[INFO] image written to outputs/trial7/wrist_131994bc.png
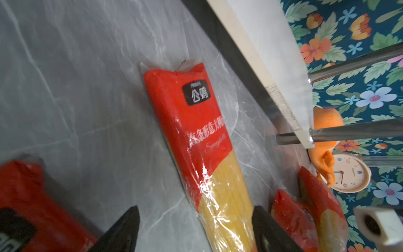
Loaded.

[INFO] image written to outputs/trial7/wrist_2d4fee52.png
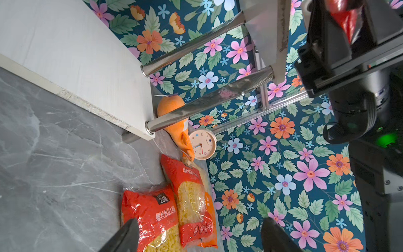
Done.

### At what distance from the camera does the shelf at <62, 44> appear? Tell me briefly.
I'd estimate 0.236 metres.

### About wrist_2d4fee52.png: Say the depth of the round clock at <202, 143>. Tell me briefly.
The round clock at <202, 143> sits about 0.693 metres away.

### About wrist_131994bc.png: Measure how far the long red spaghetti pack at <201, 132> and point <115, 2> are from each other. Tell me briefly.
Straight line: 0.144 metres.

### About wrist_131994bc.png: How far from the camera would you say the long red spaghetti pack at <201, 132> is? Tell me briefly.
Close to 0.153 metres.

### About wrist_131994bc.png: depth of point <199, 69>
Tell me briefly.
0.171 metres from the camera.

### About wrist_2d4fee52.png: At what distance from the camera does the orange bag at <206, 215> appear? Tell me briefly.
I'd estimate 0.484 metres.

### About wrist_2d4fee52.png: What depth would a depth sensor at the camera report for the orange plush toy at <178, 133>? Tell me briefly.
Somewhere near 0.566 metres.

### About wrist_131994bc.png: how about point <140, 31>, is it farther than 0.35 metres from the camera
no

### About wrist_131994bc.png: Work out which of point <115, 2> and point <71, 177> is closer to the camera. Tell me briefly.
Point <71, 177> is in front.

